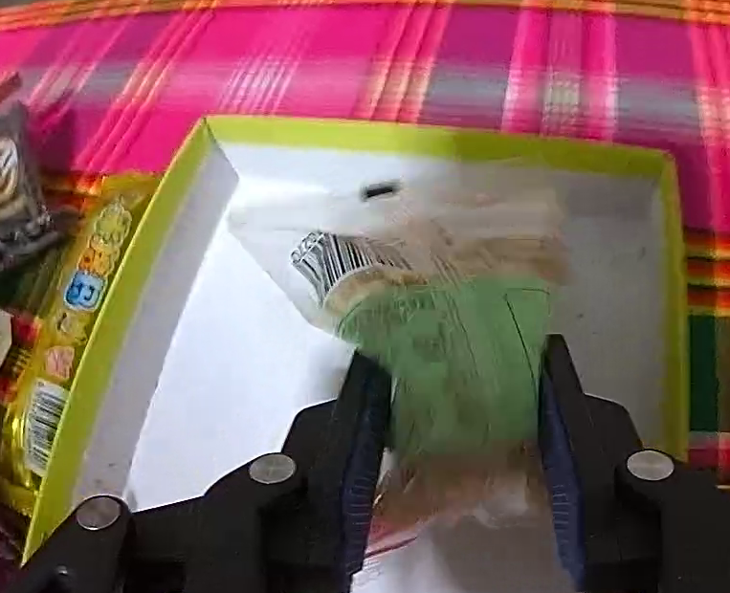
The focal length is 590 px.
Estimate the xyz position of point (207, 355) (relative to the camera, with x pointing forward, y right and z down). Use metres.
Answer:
(0.183, -0.050, 0.020)

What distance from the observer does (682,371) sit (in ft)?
0.390

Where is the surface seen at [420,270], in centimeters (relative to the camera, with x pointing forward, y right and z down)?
(11.8, 1.1, -0.5)

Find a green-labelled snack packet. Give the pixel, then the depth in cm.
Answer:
(461,345), 10.9 cm

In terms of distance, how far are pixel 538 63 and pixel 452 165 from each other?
8.3cm

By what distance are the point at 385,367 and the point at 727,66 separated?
0.199 m

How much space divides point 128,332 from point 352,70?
0.461ft

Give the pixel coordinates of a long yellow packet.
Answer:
(77,317)

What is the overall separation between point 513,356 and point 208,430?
0.342 ft

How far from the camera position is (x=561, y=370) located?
0.101 meters

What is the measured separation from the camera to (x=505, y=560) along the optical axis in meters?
0.140

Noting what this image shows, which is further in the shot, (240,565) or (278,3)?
(278,3)

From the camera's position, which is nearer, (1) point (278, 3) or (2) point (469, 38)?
(2) point (469, 38)

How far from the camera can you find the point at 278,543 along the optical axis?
0.244ft

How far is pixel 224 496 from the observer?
0.254 ft

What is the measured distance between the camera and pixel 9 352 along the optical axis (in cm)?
20.7

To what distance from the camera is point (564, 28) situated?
0.223 metres

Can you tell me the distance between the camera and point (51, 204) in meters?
0.237

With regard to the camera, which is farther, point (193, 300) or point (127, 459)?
point (193, 300)
